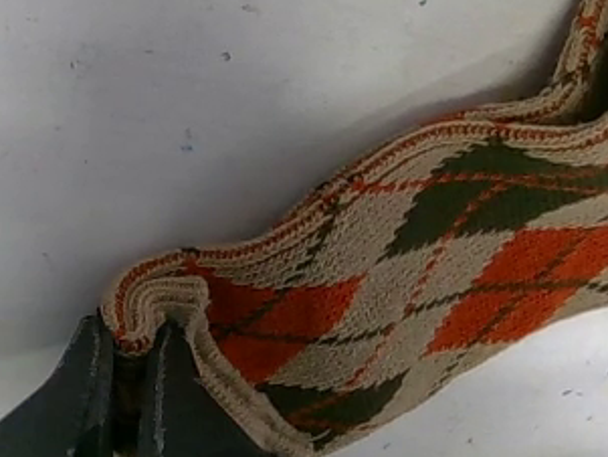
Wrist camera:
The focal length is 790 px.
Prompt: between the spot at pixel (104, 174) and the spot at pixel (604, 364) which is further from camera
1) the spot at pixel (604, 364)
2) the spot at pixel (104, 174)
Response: 1)

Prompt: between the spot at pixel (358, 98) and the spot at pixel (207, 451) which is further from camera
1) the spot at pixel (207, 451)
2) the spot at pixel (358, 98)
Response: 2)

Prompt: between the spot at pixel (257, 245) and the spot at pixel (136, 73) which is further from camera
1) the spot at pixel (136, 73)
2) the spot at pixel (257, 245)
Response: 2)

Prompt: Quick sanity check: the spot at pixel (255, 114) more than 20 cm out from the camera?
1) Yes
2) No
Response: 2)

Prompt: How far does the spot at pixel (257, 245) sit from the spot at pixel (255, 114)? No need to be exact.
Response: 3 cm.

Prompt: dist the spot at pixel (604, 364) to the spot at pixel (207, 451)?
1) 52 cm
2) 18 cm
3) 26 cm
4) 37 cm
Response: 2)

